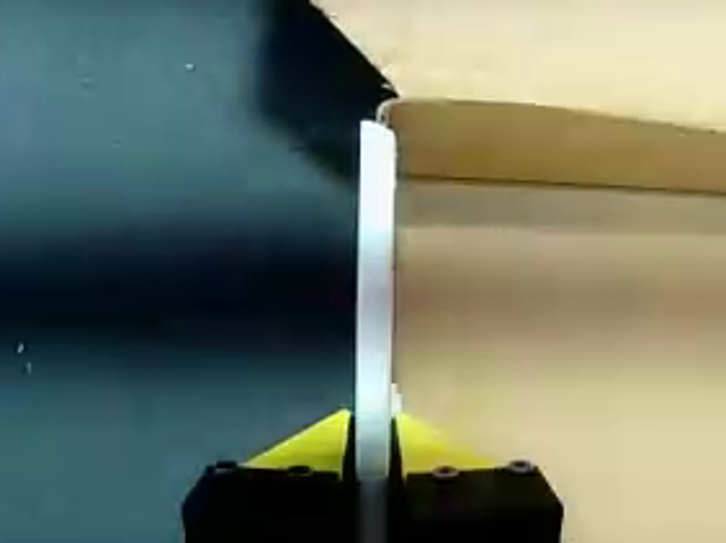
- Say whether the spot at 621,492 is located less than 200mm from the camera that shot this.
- Yes.
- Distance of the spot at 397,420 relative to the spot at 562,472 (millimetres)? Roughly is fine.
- Between the spot at 562,472 and the spot at 397,420, the distance is 46mm.
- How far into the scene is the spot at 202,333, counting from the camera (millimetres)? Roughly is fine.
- Looking through the camera, the spot at 202,333 is about 119mm away.
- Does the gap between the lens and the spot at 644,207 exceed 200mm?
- No.
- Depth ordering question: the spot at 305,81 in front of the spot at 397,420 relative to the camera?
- No.
